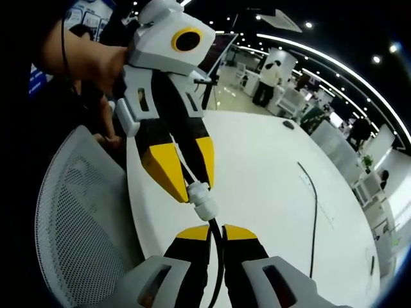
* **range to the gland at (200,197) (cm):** 10
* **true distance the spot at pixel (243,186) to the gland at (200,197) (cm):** 28
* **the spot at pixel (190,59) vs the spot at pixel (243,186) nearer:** spot at pixel (190,59)
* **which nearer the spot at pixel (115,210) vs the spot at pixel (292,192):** spot at pixel (115,210)
